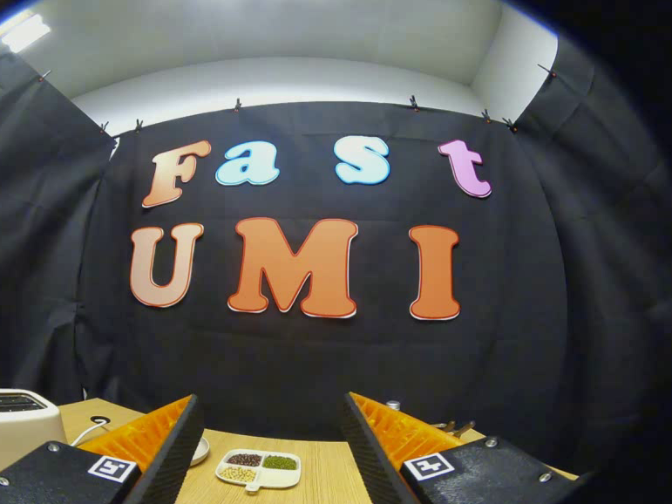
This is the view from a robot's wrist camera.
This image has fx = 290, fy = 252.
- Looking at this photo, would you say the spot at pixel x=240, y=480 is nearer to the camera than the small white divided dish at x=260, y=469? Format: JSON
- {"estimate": true}
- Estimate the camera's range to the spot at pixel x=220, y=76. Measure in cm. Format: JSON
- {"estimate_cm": 133.5}
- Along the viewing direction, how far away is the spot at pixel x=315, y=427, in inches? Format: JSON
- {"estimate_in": 26.8}
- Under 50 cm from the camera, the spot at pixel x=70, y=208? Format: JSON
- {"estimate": false}
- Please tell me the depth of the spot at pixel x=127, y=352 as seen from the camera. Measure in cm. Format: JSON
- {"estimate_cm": 79.0}
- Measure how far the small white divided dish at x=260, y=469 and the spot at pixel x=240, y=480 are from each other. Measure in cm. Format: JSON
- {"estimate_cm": 6.2}
